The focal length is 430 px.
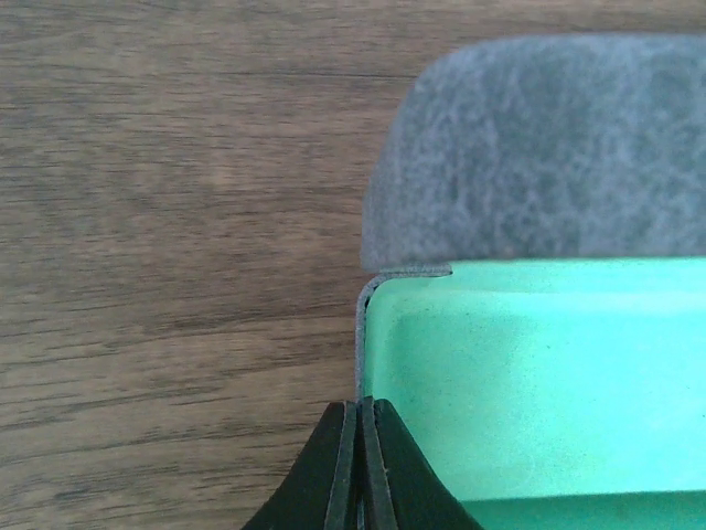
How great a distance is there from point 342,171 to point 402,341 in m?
0.047

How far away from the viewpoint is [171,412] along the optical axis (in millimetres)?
107

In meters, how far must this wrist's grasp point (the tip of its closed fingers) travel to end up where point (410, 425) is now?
0.016

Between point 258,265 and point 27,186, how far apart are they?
65 mm

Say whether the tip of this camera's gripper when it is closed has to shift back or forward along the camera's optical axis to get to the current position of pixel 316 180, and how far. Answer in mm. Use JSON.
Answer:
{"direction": "forward", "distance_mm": 20}

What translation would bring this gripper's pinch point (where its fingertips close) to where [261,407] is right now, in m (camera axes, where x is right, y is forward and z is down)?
(-0.025, 0.013, 0.000)

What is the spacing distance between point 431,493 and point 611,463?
76 millimetres

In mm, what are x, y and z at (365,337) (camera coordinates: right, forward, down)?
(2, 94, 15)

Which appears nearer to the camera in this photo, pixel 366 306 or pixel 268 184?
pixel 366 306

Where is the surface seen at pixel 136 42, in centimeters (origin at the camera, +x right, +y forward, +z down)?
(-6.1, 11.8, -6.2)

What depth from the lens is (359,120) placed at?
0.117 meters

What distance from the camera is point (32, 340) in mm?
108

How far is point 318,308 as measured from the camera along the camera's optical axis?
0.365 ft

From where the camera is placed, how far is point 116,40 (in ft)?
0.385

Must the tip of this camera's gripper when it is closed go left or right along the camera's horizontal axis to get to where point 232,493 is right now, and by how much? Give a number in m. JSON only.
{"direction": "left", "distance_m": 0.031}

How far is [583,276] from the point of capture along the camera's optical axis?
4.22 inches

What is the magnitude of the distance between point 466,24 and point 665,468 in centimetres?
12.9

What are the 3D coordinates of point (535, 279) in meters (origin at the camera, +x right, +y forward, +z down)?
(0.044, 0.106, 0.003)

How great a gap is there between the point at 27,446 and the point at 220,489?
4.9 cm

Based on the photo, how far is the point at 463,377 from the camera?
0.107m

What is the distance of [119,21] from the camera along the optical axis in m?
0.118

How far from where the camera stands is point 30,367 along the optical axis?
10.7 centimetres

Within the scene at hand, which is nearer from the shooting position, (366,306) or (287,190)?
(366,306)
